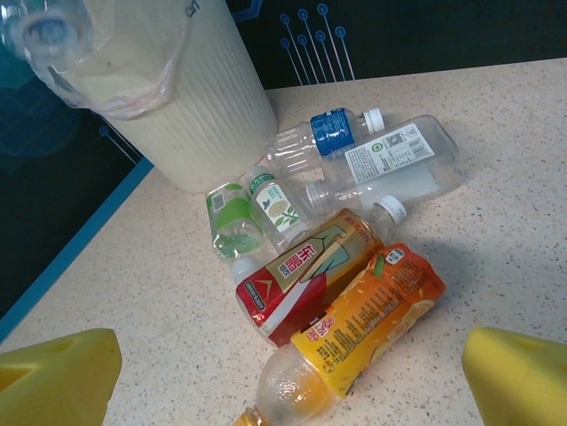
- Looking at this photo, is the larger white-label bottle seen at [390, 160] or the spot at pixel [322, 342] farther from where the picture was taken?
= larger white-label bottle seen at [390, 160]
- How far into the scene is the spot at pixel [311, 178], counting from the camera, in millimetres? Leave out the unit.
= 478
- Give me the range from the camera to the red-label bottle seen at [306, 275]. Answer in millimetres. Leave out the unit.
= 308
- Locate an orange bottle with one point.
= [372, 324]
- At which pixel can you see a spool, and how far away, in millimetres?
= spool not found
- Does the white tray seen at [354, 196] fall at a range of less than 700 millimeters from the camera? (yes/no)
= not found
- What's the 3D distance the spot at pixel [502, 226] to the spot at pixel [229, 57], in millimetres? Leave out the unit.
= 387
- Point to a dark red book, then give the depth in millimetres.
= not in frame
